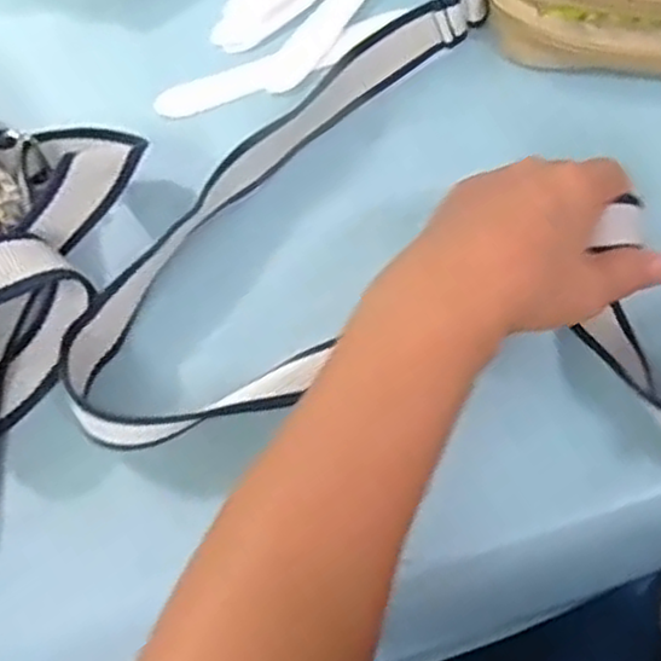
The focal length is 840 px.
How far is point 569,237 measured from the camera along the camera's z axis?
1.036ft

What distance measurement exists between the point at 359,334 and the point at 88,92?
0.962 feet

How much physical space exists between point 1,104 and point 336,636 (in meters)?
0.37

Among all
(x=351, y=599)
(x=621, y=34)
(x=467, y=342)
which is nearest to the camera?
(x=351, y=599)

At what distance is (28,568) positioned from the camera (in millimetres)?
378

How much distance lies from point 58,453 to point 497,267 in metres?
0.22

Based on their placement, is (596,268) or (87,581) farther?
(87,581)

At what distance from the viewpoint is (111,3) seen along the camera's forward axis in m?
0.54

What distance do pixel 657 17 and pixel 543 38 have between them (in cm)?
6.5

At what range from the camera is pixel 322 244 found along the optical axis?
44.5 centimetres

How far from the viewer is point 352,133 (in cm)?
47.7

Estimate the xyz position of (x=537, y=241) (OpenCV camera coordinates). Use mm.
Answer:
(77, -33, 305)

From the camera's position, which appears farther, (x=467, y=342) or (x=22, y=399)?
(x=22, y=399)

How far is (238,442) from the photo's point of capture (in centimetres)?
39.8

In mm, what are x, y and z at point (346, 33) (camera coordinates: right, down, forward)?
(10, -184, 510)

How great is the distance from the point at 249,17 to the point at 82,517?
0.31m

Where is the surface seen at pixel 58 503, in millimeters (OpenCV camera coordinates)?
(-115, 73, 388)

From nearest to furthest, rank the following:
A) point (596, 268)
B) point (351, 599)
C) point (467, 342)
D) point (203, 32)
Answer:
point (351, 599), point (467, 342), point (596, 268), point (203, 32)

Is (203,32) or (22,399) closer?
(22,399)

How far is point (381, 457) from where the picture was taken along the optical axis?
0.869ft

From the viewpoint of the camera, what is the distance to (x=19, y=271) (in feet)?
1.26

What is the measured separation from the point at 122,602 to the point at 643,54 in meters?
0.38

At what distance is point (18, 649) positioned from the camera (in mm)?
366
